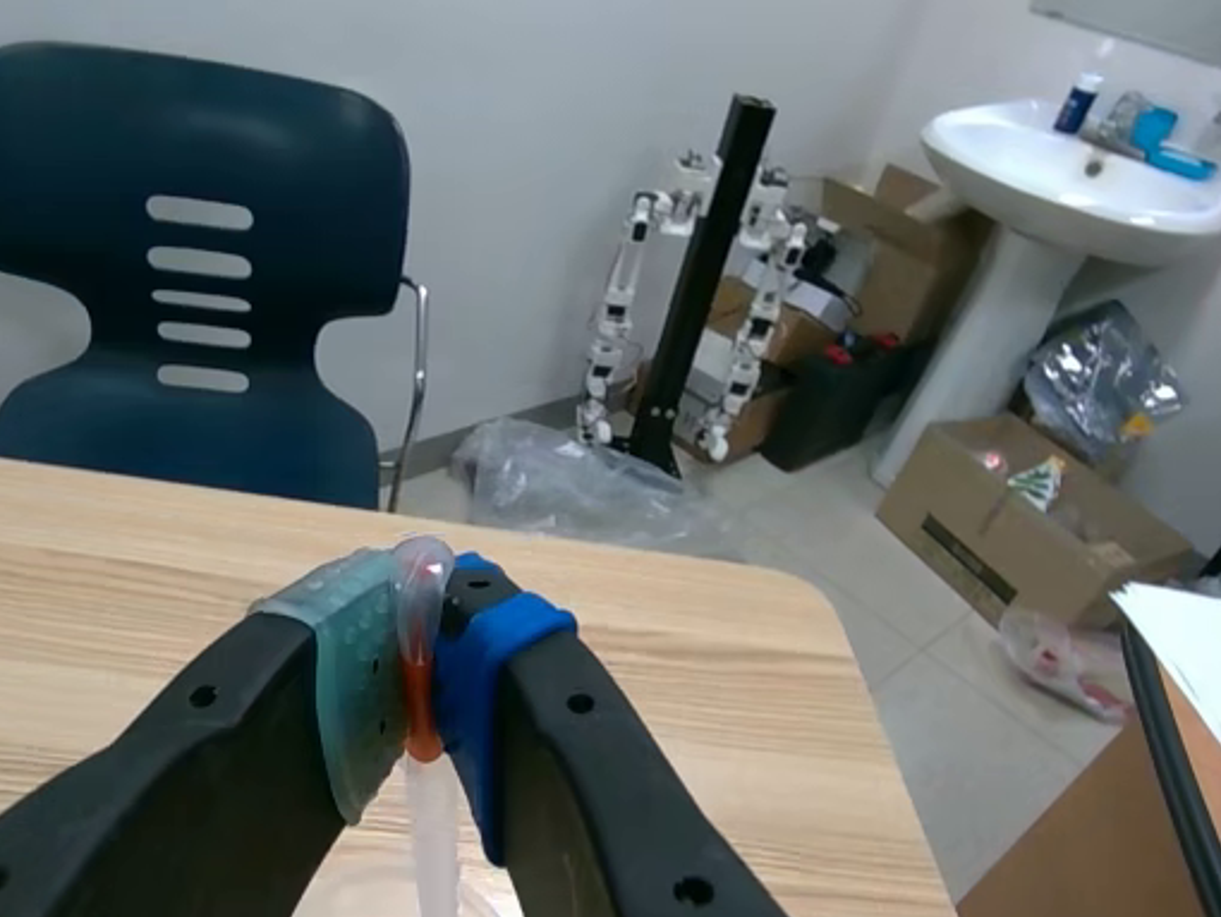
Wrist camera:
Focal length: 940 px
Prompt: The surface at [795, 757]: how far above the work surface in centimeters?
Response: 0.0

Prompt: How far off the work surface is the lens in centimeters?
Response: 35.4

